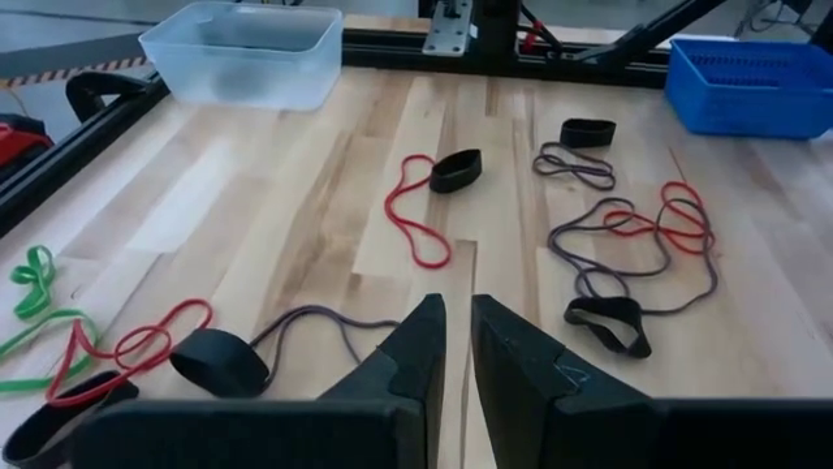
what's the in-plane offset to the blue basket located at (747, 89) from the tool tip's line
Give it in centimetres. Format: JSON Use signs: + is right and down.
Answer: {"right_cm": 28.7, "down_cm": -5.3}
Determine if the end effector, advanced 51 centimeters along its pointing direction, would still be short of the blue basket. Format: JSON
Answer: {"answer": false}
